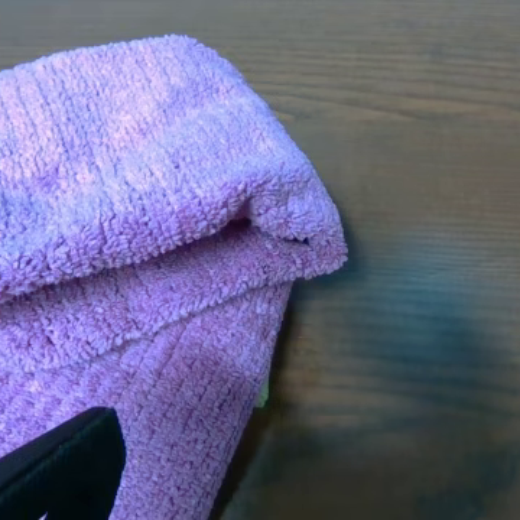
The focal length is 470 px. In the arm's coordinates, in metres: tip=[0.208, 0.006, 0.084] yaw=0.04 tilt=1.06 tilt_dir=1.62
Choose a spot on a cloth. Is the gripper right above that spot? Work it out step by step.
Cloth: at (80, 246)
Where the gripper would land: (327, 496)
Offset right in the image ~ -0.077 m
Offset up in the image ~ 0.059 m
Image right, in the arm's axes = (cos(yaw), sin(yaw)) = (cos(0.04), sin(0.04)) = (0.999, 0.040)
Image up, in the arm's axes = (-sin(yaw), cos(yaw)) = (-0.040, 0.999)
Move = offset right * image right + offset up * image up = -0.077 * (0.999, 0.040) + 0.059 * (-0.040, 0.999) = (-0.079, 0.056) m
Goal = tip + move = (0.208, 0.006) + (-0.079, 0.056) = (0.129, 0.062) m
Length of the move = sqrt((-0.079)**2 + 0.056**2) = 0.097 m
Lined up (within 0.02 m)? 0.097 >= 0.02, so no
